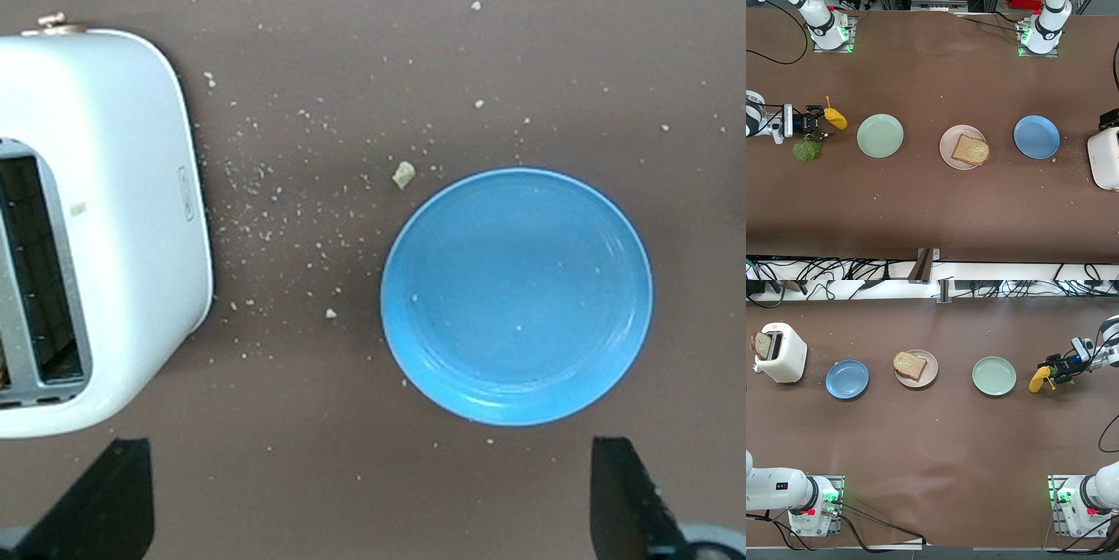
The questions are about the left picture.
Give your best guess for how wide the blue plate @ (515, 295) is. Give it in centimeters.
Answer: 20.0
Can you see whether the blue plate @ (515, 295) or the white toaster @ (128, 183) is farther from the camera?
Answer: blue plate
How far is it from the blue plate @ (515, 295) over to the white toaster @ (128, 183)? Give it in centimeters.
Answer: 28.9
